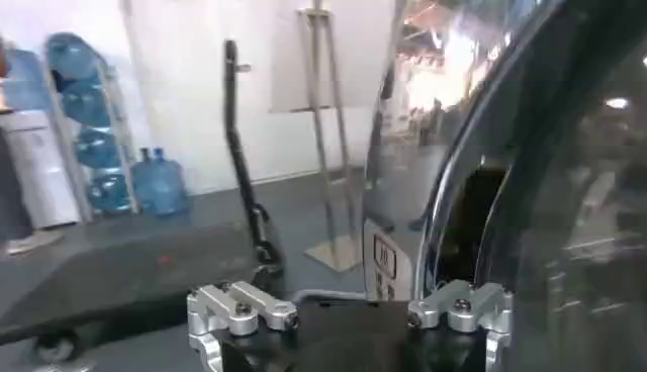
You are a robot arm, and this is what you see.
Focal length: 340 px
point (84, 179) z distance from camera:
154 cm
nearest to cam (point (486, 293)|point (86, 116)):
Point (486, 293)
closer to viewer point (398, 346) vs point (81, 96):
Point (398, 346)
real distance point (233, 320) to point (81, 96):
174 cm
distance camera to point (233, 320):
14 cm
point (127, 93) camera range:
155 cm
